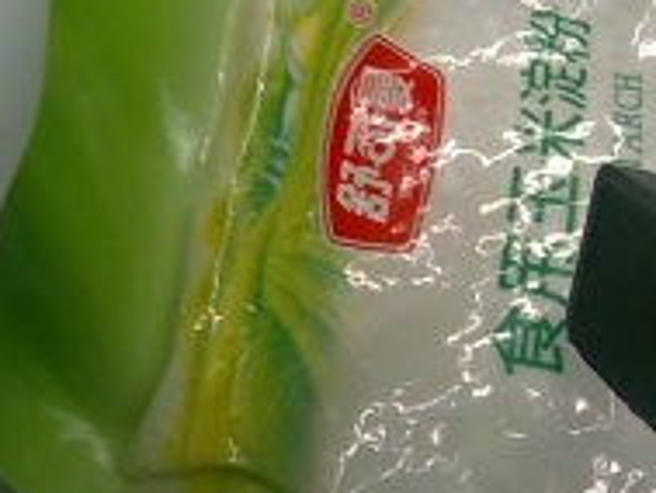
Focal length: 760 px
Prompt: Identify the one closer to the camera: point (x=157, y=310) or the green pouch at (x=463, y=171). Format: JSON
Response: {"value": "point (x=157, y=310)"}

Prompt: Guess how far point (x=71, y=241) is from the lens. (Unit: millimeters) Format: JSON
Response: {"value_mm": 103}

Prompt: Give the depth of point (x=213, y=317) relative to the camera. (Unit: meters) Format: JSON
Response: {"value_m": 0.107}

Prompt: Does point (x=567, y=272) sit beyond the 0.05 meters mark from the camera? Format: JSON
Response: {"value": true}

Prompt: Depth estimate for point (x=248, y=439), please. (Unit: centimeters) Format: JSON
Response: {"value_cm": 10.3}

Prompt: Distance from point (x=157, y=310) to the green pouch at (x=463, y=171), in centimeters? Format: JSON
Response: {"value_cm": 5.4}

